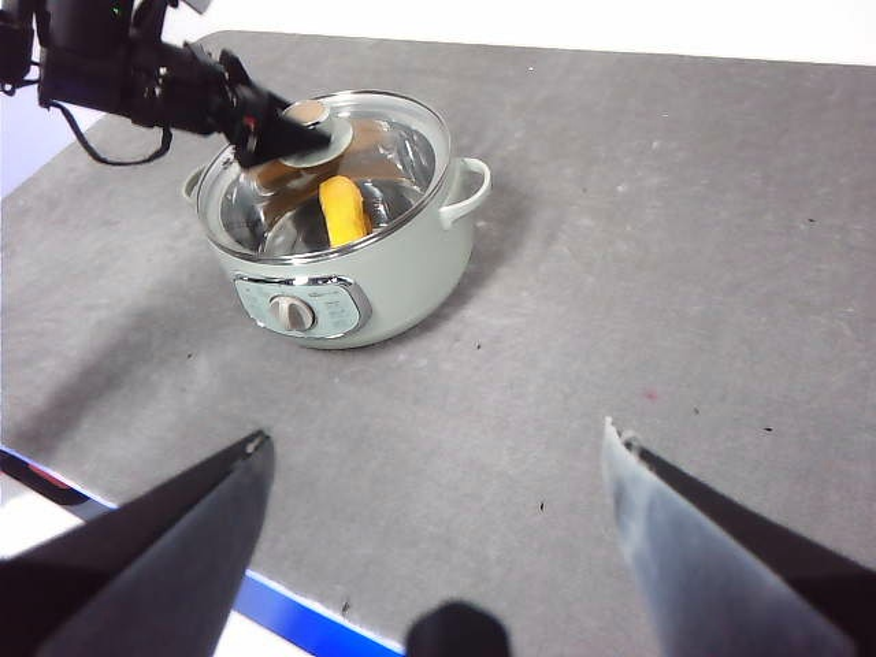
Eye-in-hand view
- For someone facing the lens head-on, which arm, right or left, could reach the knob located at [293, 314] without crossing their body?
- Right.
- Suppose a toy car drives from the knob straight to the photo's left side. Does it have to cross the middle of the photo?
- No.
